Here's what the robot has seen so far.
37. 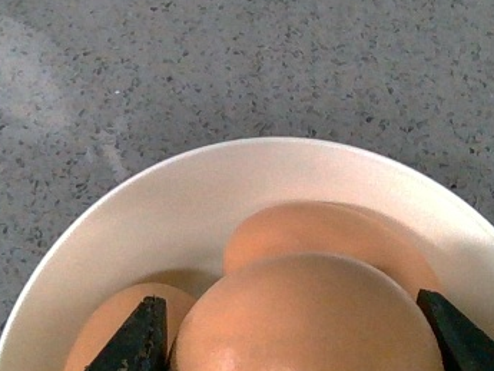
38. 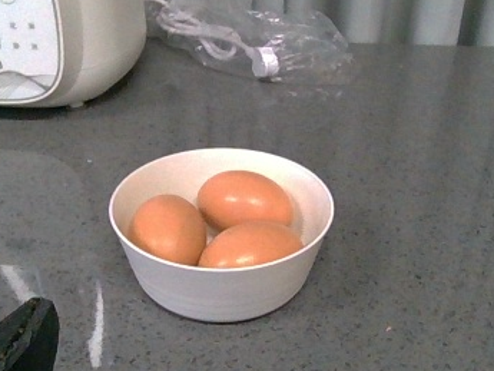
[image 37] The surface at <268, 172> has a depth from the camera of 0.139 m.
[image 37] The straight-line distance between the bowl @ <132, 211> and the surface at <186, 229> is 0.015 m.
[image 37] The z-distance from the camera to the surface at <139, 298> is 0.129 m.
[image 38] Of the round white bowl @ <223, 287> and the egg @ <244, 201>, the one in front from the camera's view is the round white bowl.
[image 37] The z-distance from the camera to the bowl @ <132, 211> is 0.137 m.
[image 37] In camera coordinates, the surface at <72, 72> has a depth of 0.223 m.
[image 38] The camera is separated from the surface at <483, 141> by 0.478 m.
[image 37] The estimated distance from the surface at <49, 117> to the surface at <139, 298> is 0.109 m.
